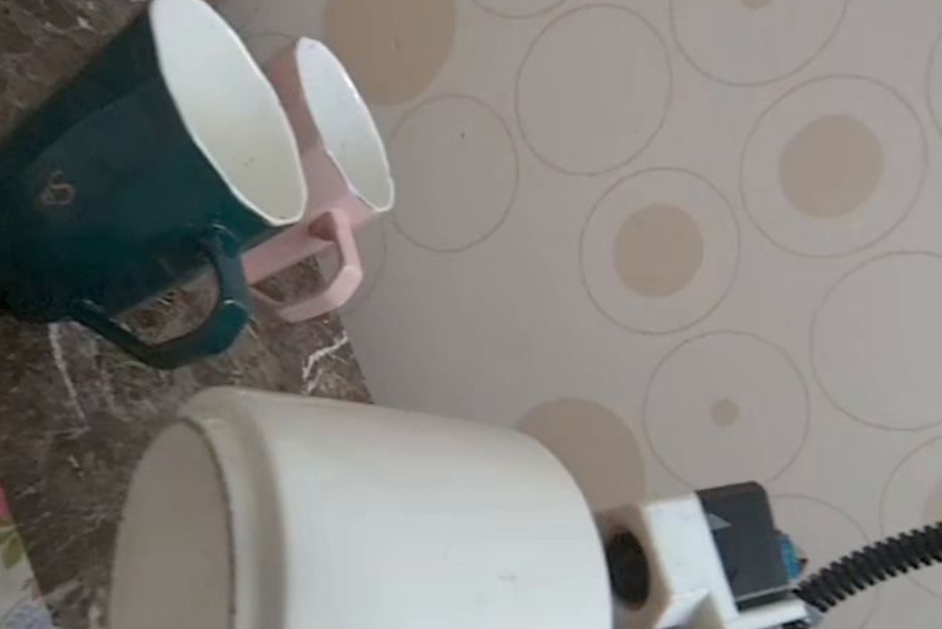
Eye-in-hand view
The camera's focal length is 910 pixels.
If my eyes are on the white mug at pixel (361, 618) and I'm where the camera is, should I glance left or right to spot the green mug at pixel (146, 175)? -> left
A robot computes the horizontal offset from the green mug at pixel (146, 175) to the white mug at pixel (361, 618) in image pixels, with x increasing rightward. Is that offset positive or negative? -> positive
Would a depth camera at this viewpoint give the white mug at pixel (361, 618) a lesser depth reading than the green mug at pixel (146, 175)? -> yes
